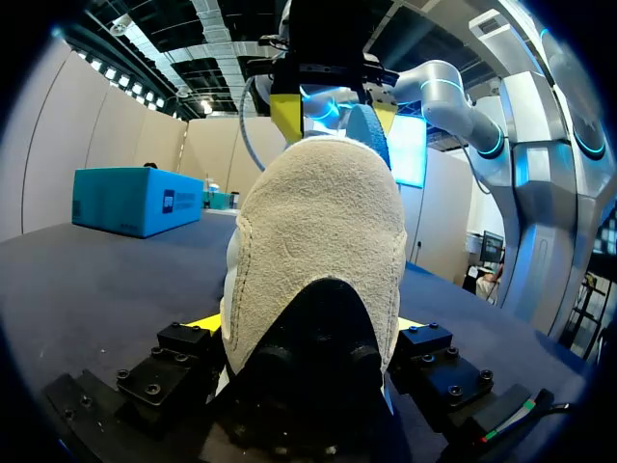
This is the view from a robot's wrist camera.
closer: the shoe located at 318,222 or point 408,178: the shoe located at 318,222
